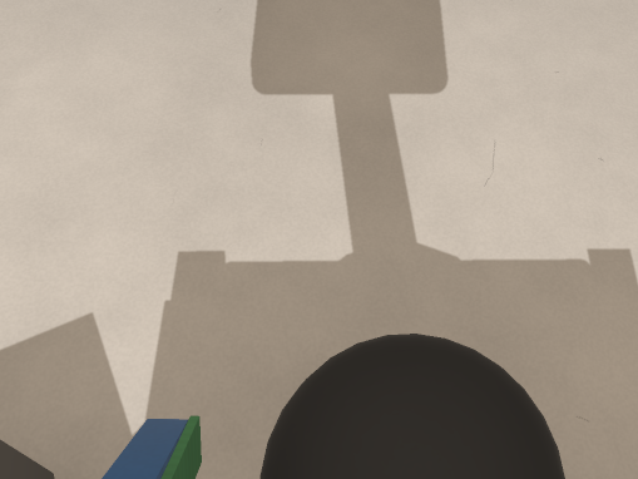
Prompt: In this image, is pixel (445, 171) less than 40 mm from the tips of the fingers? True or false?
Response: false

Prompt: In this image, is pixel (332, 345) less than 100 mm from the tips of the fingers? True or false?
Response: true

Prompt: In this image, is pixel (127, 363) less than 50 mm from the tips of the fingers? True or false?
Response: false

